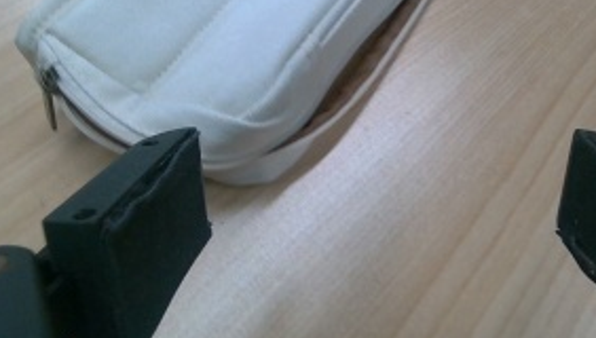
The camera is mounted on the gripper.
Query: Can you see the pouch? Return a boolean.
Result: true
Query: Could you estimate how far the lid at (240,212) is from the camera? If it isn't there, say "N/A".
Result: N/A
